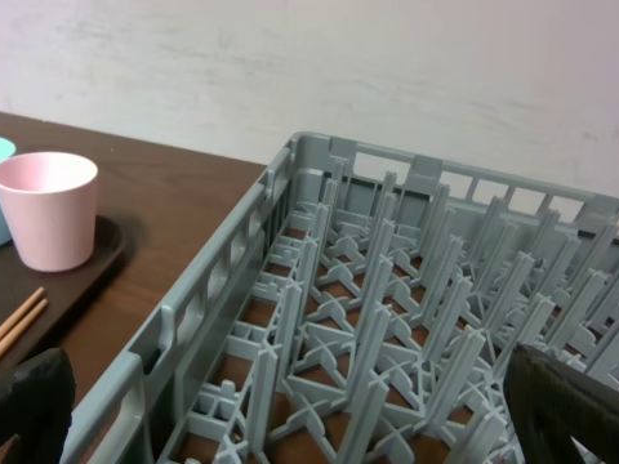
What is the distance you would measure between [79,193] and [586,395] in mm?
336

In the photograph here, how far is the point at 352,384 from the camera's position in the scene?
0.923 ft

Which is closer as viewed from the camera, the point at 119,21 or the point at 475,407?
the point at 475,407

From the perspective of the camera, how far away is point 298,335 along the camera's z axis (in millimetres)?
325

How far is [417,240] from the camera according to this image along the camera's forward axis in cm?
47.0

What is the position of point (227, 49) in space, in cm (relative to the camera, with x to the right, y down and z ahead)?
(-11.0, -24.4, 55.3)

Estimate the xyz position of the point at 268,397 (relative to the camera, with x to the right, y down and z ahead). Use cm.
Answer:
(-2.2, 8.9, 22.3)

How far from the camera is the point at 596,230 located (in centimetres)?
46.0

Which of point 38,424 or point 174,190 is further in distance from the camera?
point 174,190

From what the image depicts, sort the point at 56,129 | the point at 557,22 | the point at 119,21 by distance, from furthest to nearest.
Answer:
the point at 56,129, the point at 119,21, the point at 557,22

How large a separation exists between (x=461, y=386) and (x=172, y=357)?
0.556 feet

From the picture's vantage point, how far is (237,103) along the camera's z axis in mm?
585

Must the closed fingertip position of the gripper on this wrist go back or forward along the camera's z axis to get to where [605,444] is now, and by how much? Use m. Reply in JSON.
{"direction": "back", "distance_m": 0.026}

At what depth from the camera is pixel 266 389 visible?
221 mm

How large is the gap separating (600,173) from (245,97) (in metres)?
0.49

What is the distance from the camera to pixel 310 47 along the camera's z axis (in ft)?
1.77

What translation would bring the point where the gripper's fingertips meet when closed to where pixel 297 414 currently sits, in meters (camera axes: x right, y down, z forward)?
(-0.004, 0.076, 0.158)

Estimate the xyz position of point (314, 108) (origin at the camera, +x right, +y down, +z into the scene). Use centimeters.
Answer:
(0.6, -16.9, 57.6)

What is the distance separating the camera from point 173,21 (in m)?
0.54

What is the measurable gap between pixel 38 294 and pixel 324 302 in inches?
8.96

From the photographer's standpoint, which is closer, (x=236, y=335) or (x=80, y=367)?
(x=80, y=367)

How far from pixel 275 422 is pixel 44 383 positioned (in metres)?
0.21

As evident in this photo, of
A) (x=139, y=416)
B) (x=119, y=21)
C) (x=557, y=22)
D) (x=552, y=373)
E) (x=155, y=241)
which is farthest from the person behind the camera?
(x=119, y=21)

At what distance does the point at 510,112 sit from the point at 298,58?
0.28 meters

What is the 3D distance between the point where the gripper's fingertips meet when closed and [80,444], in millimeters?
99

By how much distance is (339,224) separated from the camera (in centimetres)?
47.5

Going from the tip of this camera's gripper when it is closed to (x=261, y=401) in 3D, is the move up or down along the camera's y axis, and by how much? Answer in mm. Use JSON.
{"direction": "down", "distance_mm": 57}
